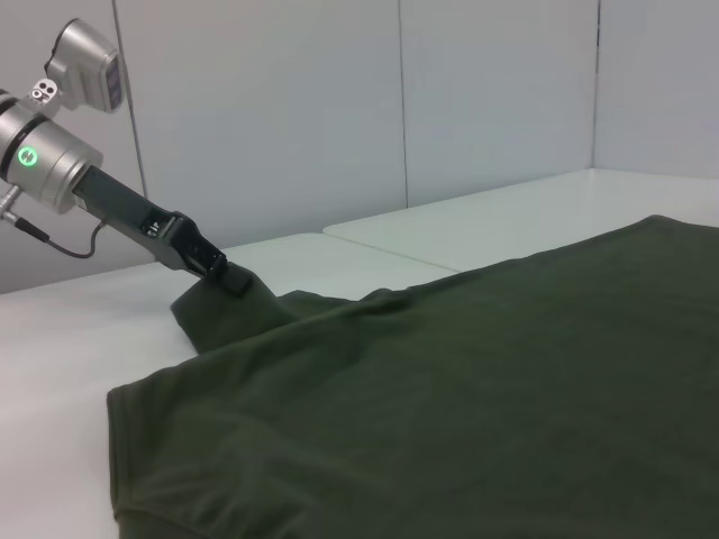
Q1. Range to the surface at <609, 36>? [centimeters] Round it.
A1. 116 cm

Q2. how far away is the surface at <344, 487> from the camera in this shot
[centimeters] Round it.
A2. 34 cm

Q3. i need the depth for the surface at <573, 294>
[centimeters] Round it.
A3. 61 cm

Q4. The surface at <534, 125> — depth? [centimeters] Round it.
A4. 117 cm

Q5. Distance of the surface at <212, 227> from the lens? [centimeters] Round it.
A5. 91 cm

